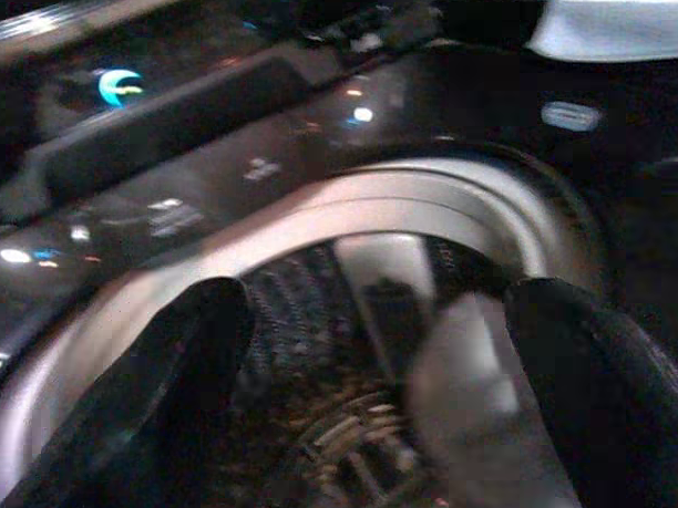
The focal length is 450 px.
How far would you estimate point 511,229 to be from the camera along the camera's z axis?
400mm

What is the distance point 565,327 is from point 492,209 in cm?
35.4

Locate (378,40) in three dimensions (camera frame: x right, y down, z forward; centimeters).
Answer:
(3.2, -17.3, 36.2)

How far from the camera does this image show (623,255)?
12.09 inches

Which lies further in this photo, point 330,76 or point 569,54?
point 330,76

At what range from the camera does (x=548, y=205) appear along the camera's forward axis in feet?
1.203

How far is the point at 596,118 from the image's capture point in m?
0.293

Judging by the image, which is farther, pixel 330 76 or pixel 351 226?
pixel 351 226

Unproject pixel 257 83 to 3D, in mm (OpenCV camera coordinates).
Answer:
(-63, -132, 349)

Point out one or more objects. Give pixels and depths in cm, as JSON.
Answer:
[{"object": "drum", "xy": [352, 211], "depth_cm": 45.6}]

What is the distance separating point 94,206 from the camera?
1.103 feet

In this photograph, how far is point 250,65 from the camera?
34.1 cm

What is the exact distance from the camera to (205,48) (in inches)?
13.01

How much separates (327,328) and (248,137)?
33.9 centimetres

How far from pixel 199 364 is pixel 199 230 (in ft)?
1.096

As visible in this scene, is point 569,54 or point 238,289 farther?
point 569,54

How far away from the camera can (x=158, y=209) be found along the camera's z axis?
0.362m

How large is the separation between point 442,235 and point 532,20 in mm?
216
